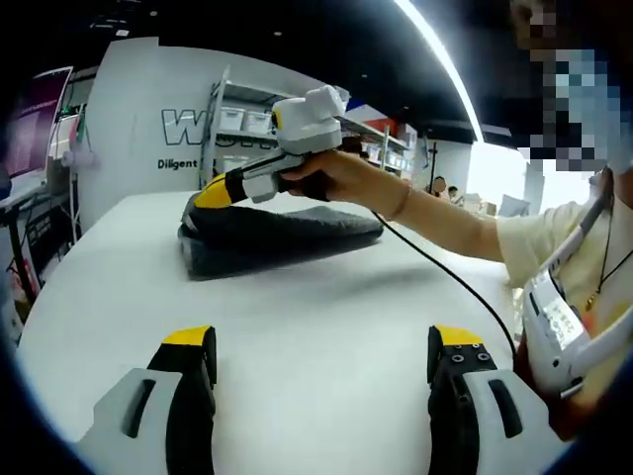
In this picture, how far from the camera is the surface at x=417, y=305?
8.0 in
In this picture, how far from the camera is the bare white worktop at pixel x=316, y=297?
8.2 in
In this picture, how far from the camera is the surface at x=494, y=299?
8.3 in
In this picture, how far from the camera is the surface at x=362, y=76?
106.9 in
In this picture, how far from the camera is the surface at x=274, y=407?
3.5 in
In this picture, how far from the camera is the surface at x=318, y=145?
8.4 in
